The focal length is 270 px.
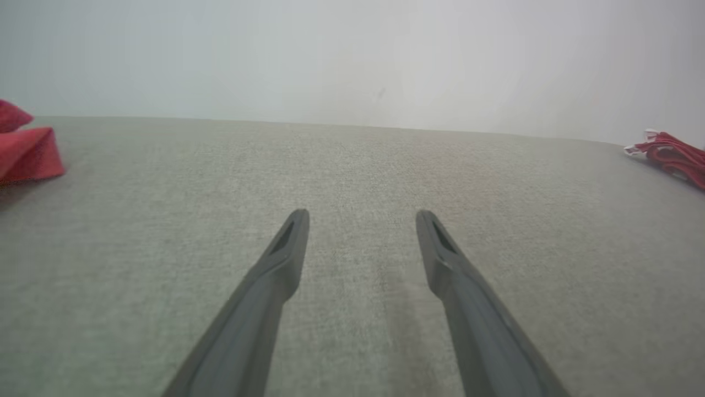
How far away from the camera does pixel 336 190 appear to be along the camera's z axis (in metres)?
0.170

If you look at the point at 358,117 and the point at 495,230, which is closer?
the point at 495,230

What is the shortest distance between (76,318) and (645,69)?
102.2 centimetres

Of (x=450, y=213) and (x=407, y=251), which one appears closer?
(x=407, y=251)

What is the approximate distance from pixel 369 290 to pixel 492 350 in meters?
0.058

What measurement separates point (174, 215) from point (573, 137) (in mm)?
854

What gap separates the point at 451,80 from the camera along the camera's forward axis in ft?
1.611

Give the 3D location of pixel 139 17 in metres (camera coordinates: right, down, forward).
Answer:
(-0.277, -0.248, 0.330)

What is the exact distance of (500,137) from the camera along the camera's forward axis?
1.127ft

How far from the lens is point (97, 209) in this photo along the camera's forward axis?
12.8 cm

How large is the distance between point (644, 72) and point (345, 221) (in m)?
0.908

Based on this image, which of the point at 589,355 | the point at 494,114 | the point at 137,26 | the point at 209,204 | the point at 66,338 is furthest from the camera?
the point at 494,114

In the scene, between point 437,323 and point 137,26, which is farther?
point 137,26

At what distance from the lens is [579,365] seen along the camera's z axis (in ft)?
0.336

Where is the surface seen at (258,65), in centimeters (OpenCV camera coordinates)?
(-14.2, -21.5, 39.8)

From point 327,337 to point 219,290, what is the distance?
4.6cm

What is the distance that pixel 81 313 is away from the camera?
0.291ft

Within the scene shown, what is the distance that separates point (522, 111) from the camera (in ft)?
1.879

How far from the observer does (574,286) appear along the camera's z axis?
5.31 inches

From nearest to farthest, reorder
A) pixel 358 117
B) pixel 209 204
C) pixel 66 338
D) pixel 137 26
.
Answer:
pixel 66 338 → pixel 209 204 → pixel 137 26 → pixel 358 117

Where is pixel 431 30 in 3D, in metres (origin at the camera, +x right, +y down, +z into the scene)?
(0.131, -0.293, 0.432)

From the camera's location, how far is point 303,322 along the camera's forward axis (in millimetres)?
99

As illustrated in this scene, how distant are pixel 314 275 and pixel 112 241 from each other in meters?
0.091
